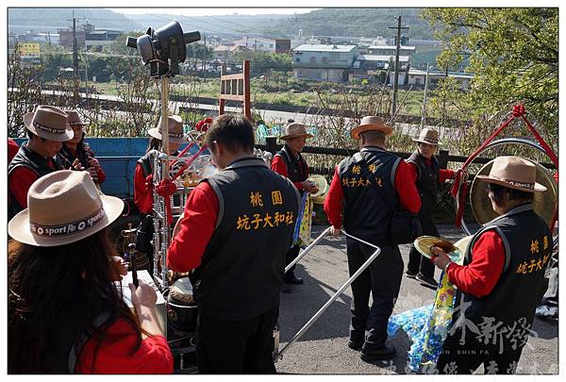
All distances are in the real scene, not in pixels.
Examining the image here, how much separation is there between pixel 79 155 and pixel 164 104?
204 cm

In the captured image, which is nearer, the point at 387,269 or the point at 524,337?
the point at 524,337

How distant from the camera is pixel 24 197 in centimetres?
354

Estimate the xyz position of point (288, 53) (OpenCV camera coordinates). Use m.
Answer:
(0.38, -10.13, 39.59)

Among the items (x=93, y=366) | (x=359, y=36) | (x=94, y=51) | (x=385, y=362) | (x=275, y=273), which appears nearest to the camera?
(x=93, y=366)

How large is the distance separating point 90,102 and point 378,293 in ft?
24.3

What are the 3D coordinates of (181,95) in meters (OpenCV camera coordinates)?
(-2.07, -1.95, 11.00)

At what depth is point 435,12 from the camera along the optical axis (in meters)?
11.1

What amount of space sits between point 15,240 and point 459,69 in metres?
11.2

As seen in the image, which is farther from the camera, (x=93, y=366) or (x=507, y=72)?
(x=507, y=72)

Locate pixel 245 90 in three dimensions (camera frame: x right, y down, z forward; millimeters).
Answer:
(-466, -1263, 6734)

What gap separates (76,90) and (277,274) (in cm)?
772

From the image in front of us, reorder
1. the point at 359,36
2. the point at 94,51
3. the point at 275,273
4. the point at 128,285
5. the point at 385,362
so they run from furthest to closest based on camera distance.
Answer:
the point at 359,36 > the point at 94,51 > the point at 385,362 > the point at 275,273 > the point at 128,285

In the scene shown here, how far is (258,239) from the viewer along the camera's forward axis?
2699mm

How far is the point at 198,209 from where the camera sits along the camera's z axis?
2582 millimetres

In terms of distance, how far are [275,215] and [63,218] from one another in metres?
1.15

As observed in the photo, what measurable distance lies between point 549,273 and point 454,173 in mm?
1601

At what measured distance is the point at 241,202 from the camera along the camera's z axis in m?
2.63

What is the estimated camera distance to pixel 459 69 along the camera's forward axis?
457 inches

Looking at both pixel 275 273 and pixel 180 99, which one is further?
pixel 180 99

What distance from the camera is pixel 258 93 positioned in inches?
1091

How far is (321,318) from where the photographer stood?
4.84 meters

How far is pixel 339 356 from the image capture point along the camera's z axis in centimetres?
418
